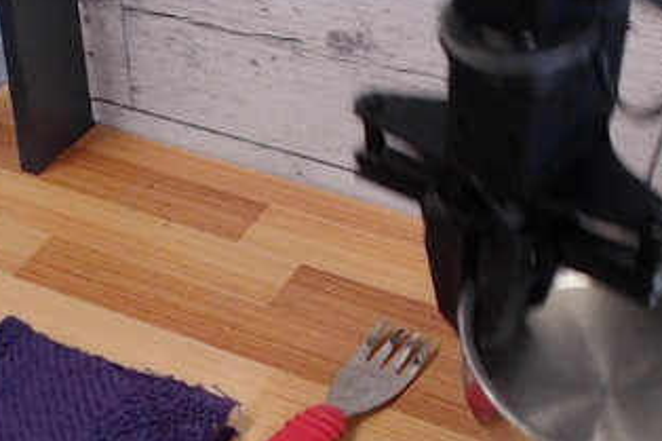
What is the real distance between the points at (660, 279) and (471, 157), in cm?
6.3
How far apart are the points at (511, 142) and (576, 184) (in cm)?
2.4
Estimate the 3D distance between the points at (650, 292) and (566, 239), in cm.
2.8
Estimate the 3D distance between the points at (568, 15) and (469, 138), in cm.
4.6
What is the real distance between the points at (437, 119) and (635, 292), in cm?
7.7
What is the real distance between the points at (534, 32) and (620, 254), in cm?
7.5
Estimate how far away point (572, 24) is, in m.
0.322
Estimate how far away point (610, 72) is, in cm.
35.7
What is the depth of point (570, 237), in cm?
36.5
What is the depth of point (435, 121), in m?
0.376
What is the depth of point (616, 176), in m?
0.354
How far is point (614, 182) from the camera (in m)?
0.352
